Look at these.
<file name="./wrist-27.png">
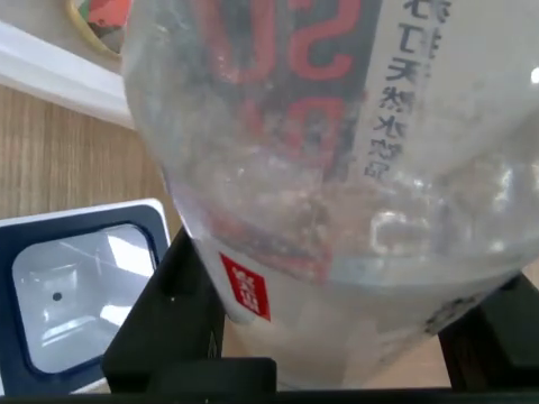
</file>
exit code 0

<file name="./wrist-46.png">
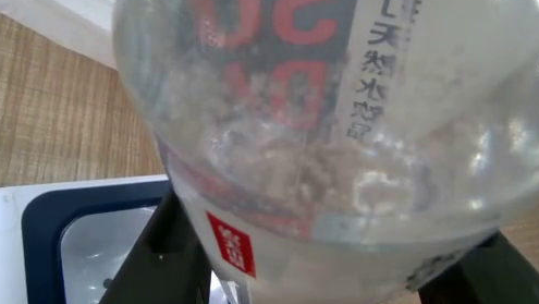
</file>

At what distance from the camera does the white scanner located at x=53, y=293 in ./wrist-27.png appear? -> Around 197mm.
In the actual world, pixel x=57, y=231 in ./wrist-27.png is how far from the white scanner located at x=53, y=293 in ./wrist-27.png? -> Roughly 33mm in a straight line.
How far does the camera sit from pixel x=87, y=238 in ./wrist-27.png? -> Depth: 216mm.
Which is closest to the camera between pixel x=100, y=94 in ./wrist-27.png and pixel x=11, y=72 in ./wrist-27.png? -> Pixel x=11, y=72 in ./wrist-27.png, it seems.
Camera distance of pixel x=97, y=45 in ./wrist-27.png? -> About 295mm.
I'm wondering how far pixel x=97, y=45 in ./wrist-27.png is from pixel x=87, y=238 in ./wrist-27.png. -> Approximately 168mm.
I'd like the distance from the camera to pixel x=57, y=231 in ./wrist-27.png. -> The camera is 205mm from pixel x=57, y=231 in ./wrist-27.png.
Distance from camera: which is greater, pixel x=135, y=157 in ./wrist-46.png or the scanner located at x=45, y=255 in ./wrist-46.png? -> It's pixel x=135, y=157 in ./wrist-46.png.
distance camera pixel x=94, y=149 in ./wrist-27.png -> The camera is 290mm from pixel x=94, y=149 in ./wrist-27.png.
